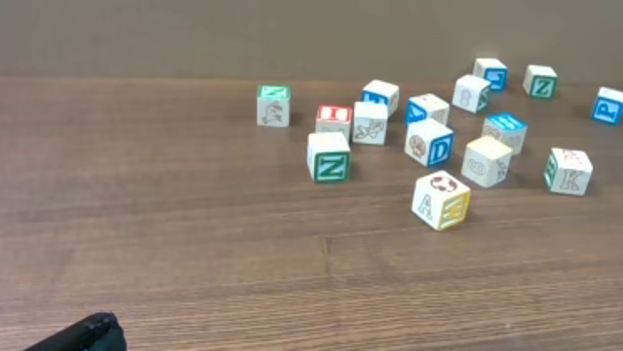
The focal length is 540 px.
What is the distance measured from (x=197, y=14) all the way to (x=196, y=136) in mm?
152

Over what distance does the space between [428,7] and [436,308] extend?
383 mm

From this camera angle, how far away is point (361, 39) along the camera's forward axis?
2.000ft

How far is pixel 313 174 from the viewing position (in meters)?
0.45

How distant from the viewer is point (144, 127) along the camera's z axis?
0.51m

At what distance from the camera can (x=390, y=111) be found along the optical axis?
1.784ft

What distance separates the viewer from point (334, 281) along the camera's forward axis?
1.161ft

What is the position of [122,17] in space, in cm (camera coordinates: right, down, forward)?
(-18.9, -16.1, 57.4)

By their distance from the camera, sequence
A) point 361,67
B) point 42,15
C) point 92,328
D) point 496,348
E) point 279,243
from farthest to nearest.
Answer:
point 361,67 → point 42,15 → point 279,243 → point 496,348 → point 92,328

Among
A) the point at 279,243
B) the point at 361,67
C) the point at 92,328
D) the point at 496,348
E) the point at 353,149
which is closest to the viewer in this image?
the point at 92,328

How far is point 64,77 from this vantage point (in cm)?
59.4

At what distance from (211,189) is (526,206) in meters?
0.25

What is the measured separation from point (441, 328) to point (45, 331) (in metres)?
0.22

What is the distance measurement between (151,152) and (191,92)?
0.12 meters

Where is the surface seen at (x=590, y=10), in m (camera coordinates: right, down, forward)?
(0.341, -0.202, 0.614)

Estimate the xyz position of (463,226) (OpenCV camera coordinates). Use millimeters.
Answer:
(116, 39, 405)

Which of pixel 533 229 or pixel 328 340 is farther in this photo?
pixel 533 229

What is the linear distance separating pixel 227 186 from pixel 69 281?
0.13 m

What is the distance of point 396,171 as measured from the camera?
468mm

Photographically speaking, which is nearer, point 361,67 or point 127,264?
point 127,264

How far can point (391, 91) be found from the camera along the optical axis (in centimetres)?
54.2

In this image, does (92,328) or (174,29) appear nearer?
(92,328)

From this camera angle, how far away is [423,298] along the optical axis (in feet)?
1.12
